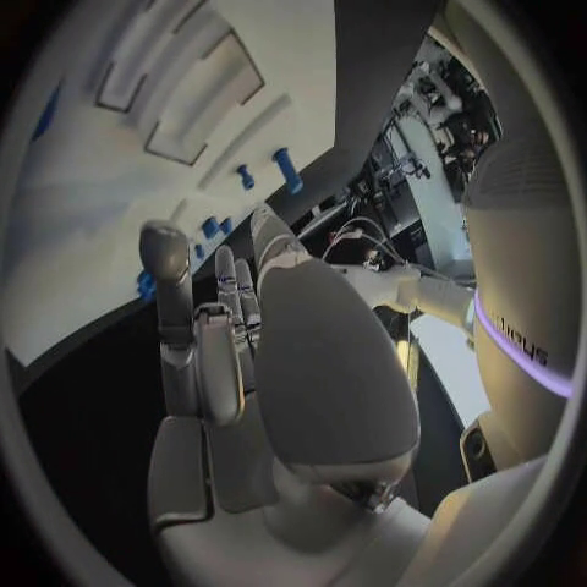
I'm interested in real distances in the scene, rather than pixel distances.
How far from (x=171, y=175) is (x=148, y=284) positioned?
0.568 ft

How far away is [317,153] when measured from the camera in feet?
0.768

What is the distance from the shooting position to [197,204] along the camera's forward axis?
0.528 ft

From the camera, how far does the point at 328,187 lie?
19.58 inches

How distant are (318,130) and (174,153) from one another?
18.0 cm

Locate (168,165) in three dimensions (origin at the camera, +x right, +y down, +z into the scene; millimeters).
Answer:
(-93, -79, 91)

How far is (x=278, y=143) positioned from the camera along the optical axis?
15.2cm

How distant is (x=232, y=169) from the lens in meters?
0.146

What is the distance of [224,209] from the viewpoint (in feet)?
0.697

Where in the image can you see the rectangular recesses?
(184, 116)

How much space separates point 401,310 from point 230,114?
578 mm

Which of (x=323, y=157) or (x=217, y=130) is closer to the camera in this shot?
(x=217, y=130)

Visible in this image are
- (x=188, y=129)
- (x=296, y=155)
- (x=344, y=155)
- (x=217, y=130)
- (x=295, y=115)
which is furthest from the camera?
(x=344, y=155)

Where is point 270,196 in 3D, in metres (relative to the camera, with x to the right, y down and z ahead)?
(-0.034, -0.148, 0.292)

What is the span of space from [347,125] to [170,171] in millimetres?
245

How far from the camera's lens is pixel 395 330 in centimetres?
61.0

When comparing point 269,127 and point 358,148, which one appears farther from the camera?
point 358,148

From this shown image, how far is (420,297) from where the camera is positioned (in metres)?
0.414
